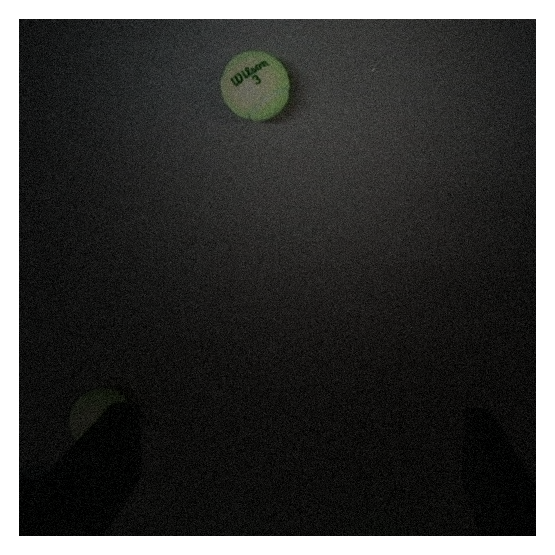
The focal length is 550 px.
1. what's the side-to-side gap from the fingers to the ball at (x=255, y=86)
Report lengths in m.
Probably 0.07 m to the left.
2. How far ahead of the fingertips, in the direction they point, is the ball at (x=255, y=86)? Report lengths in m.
0.38 m in the pointing direction.
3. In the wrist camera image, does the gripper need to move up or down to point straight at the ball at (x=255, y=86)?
Up from the camera's view.
